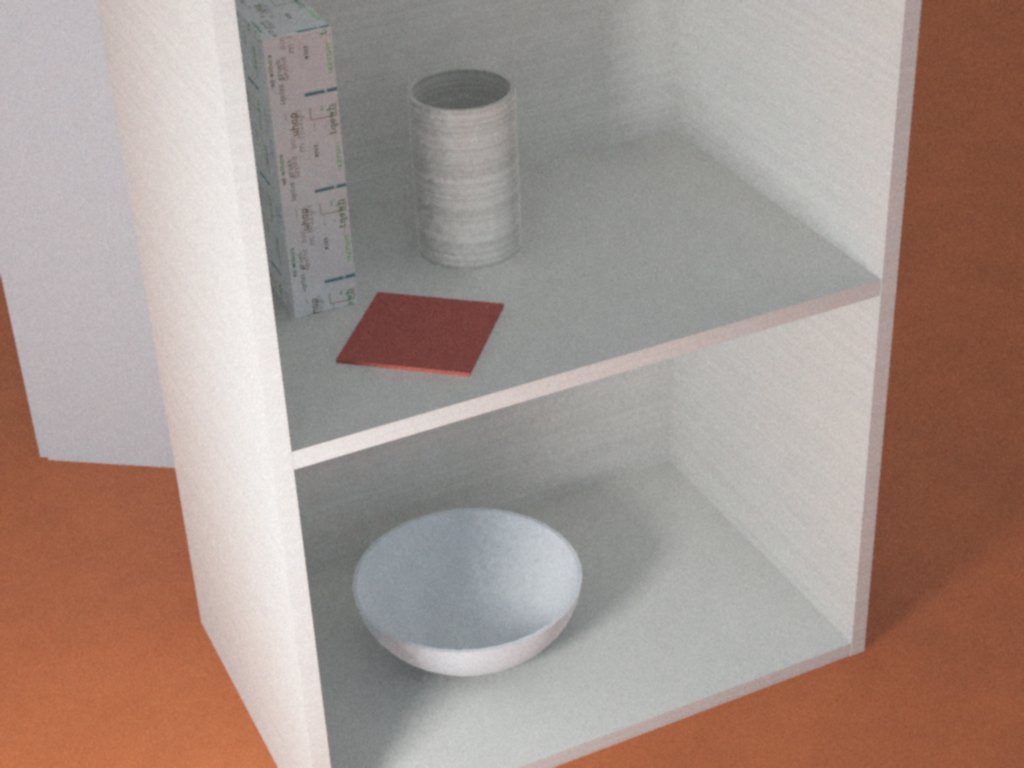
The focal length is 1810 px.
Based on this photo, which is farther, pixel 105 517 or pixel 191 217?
pixel 105 517

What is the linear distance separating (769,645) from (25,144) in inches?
26.06

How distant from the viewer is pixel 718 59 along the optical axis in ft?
4.012

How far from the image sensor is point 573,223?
1.191m

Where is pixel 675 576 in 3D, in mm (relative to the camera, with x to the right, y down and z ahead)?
(121, 143, 1340)

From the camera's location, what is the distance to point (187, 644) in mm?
1313

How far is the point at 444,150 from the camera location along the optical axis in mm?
1100

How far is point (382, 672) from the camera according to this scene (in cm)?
126.3

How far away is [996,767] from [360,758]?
416 millimetres

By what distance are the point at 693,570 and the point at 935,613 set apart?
6.99 inches

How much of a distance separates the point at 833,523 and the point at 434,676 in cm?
29.6

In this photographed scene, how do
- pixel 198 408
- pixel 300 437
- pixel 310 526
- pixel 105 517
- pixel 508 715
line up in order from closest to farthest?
pixel 300 437, pixel 198 408, pixel 508 715, pixel 310 526, pixel 105 517

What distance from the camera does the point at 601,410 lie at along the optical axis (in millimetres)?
1407

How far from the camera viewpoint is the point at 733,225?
118.0cm

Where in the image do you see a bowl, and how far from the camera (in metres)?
[467,590], 1.326 metres

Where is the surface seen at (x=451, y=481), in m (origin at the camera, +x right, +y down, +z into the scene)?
(-0.046, 0.074, 1.374)

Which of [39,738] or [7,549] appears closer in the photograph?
[39,738]

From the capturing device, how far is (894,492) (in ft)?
4.714
